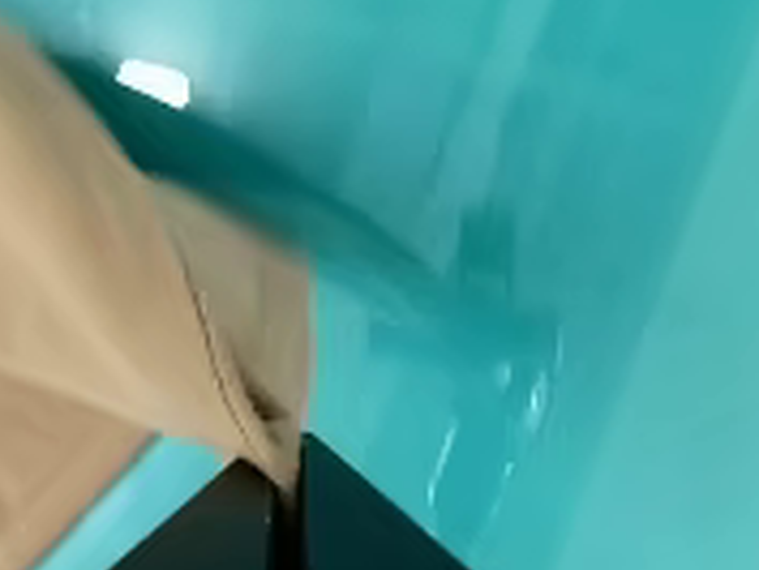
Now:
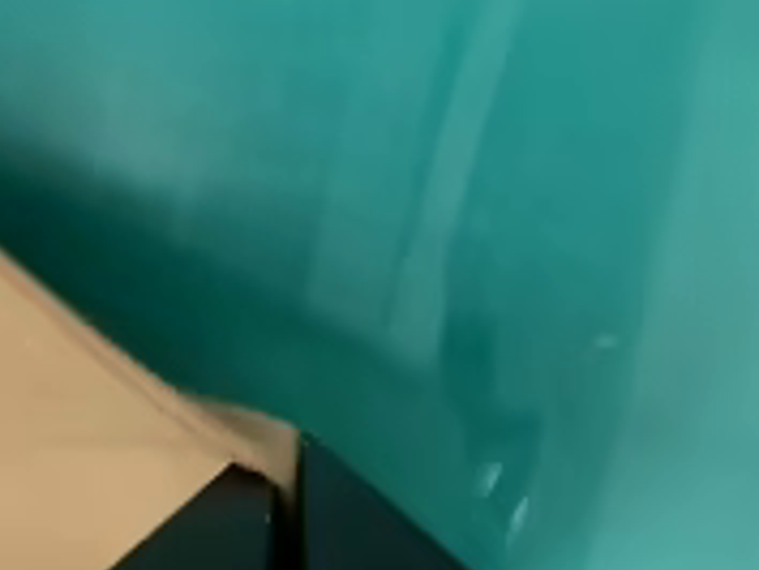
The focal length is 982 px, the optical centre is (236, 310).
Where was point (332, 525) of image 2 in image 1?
on the gripper
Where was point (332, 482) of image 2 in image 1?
on the gripper
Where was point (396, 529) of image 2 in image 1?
on the gripper
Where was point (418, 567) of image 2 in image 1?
on the gripper
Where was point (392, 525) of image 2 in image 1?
on the gripper
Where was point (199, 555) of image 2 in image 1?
on the gripper
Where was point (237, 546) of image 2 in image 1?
on the gripper
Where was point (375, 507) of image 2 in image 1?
on the gripper
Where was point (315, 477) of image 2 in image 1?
on the gripper
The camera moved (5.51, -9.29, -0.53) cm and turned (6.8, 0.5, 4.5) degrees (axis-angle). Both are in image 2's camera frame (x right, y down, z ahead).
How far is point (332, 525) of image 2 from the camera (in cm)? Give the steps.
Match in image 1: it moves with the camera, so can't triangulate
Estimated depth: about 12.9 cm
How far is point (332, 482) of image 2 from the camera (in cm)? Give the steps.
Match in image 1: it moves with the camera, so can't triangulate
Estimated depth: about 14.5 cm
